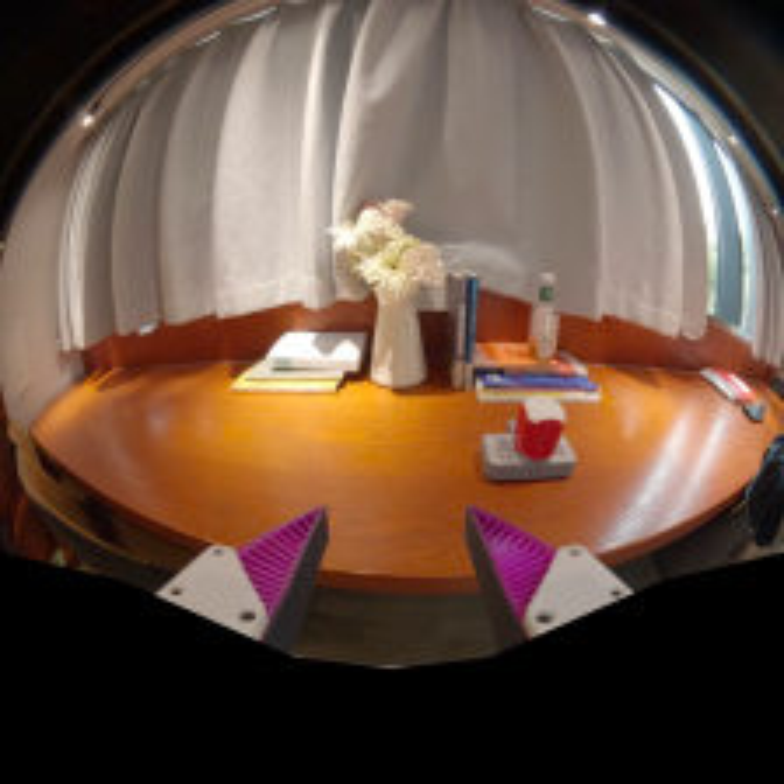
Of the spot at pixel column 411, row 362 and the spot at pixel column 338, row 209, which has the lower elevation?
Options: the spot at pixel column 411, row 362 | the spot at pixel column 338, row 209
the spot at pixel column 411, row 362
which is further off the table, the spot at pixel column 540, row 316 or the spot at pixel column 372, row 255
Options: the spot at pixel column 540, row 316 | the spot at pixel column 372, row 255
the spot at pixel column 372, row 255
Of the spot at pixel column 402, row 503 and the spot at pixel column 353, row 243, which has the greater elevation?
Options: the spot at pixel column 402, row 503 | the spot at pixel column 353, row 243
the spot at pixel column 353, row 243
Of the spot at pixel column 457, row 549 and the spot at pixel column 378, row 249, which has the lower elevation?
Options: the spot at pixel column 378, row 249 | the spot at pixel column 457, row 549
the spot at pixel column 457, row 549
